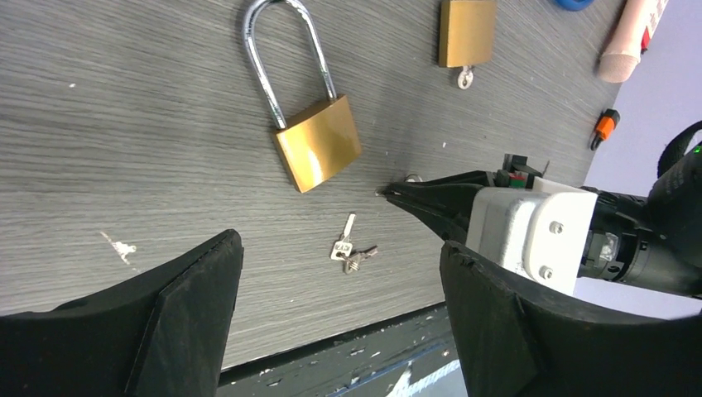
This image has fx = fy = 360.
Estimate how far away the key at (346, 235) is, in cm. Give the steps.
True size: about 4.0 cm
Opposite edges: (337, 259), (355, 214)
Size in pixels = sqrt((355 - 337)^2 + (259 - 214)^2) = 48 px
Depth = focal length * true size / size in pixels = 360 * 4.0 / 48 = 30.0 cm
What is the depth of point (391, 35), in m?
0.262
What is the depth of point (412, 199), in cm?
28.2
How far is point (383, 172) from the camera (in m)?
0.303
